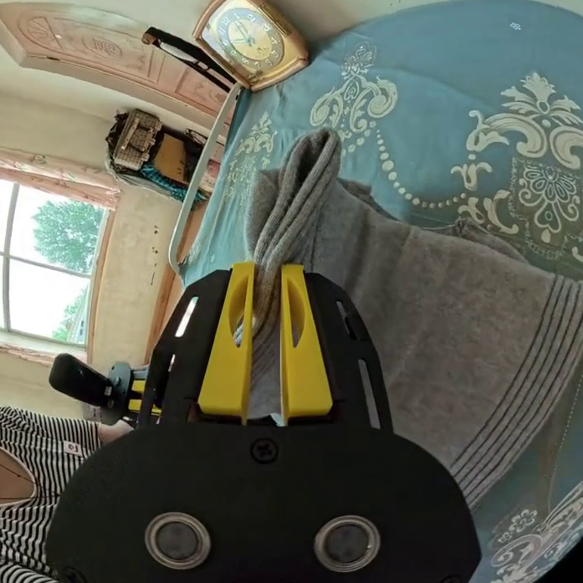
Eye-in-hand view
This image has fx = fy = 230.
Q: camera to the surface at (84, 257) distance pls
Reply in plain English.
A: From the viewpoint of this photo, the surface at (84, 257) is 85.8 in away.
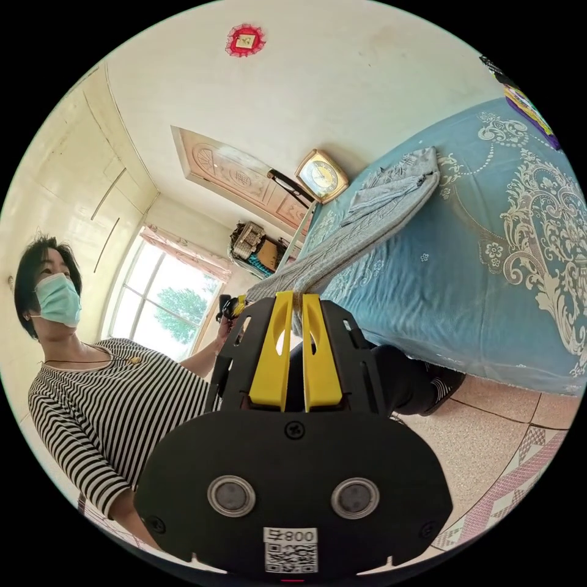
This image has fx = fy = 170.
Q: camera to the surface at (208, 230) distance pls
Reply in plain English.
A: From the viewpoint of this photo, the surface at (208, 230) is 109.7 in away.
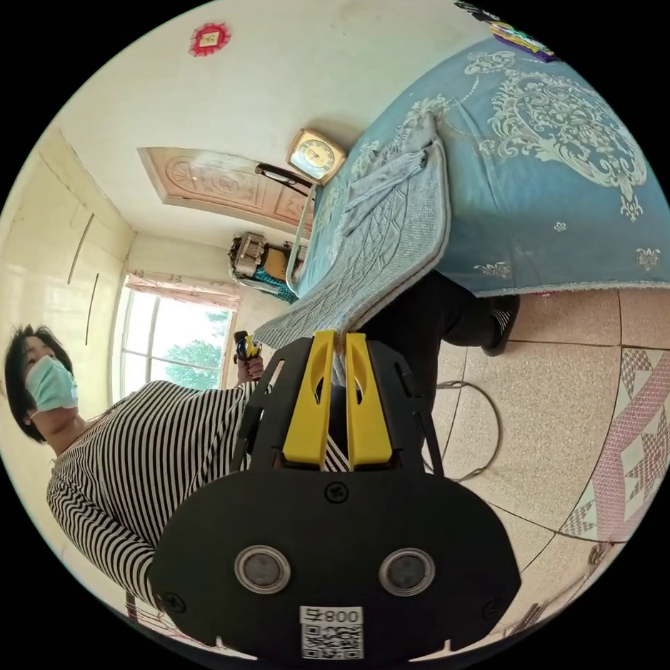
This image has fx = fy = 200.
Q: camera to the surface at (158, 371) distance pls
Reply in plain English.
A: From the viewpoint of this photo, the surface at (158, 371) is 99.9 in away.
